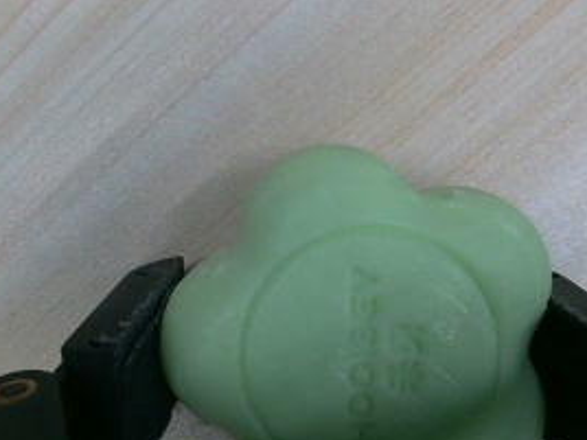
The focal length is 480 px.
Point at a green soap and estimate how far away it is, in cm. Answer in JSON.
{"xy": [347, 327], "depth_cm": 6.8}
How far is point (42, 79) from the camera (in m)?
0.102
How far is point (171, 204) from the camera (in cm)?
10.4
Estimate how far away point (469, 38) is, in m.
0.102
